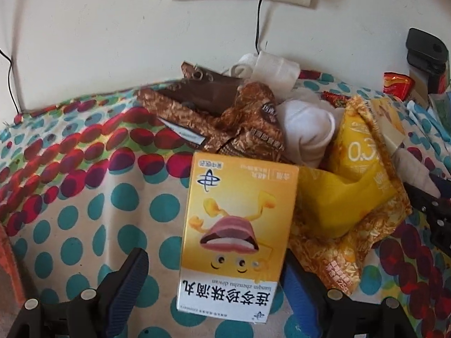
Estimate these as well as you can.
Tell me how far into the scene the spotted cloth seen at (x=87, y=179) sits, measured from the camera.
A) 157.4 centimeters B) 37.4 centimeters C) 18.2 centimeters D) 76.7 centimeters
C

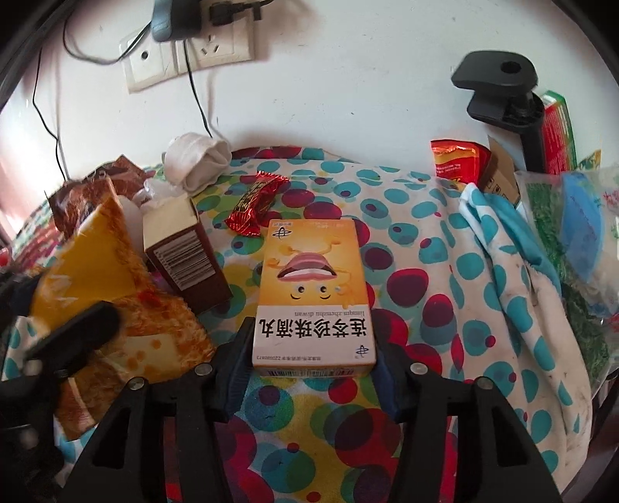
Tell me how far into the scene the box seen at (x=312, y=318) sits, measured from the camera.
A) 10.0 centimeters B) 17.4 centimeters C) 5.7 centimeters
A

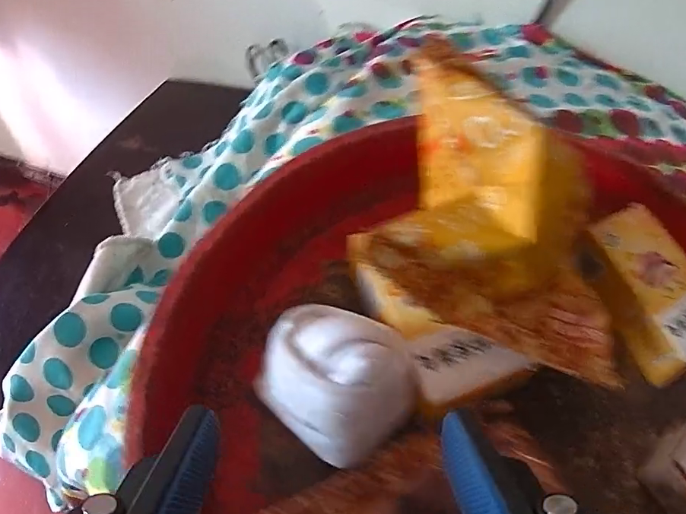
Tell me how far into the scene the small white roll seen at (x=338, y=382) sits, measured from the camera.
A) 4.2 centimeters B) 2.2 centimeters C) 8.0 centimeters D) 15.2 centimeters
D

